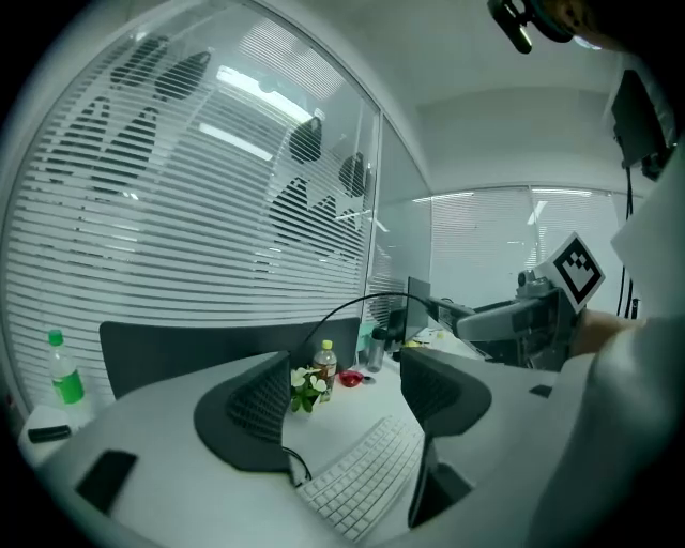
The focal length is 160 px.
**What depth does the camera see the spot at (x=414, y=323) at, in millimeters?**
The camera is 918 millimeters from the spot at (x=414, y=323).

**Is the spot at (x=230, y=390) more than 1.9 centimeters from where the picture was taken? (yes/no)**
Yes

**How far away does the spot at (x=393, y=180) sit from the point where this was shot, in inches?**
Close to 38.6 inches.

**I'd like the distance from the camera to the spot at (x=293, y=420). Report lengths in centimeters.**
The depth is 33.3 centimeters.

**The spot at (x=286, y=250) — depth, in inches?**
It's roughly 19.8 inches from the lens.

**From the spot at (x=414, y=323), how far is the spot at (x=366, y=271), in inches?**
19.0 inches or so.

